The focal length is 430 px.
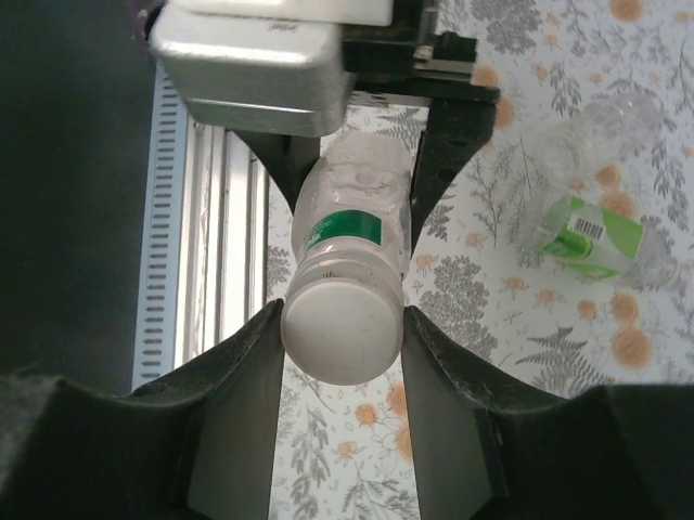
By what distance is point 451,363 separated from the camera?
0.302ft

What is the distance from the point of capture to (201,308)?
43.7 centimetres

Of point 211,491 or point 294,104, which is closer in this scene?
point 211,491

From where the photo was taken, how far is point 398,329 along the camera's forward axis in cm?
13.4

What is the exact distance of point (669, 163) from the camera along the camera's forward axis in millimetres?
472

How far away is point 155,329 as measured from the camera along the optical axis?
432 mm

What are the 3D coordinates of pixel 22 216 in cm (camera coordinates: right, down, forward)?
(-35.3, -4.6, 45.6)

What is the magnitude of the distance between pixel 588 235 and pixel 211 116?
387 millimetres

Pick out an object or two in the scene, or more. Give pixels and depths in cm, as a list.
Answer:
- green-labelled bottle (349, 230): 15.9 cm
- patterned mat (521, 358): 42.8 cm
- white cap (342, 345): 13.6 cm

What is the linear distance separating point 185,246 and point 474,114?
1.246 ft

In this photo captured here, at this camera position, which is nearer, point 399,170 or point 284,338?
point 284,338

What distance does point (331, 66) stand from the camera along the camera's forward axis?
0.088m

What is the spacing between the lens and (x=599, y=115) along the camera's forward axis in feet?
1.580

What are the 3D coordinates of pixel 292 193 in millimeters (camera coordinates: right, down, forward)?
(-29, -33, 216)

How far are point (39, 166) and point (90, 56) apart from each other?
144mm

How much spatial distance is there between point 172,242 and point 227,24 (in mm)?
398

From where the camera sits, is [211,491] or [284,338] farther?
[284,338]

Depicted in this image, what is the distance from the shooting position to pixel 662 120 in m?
0.482
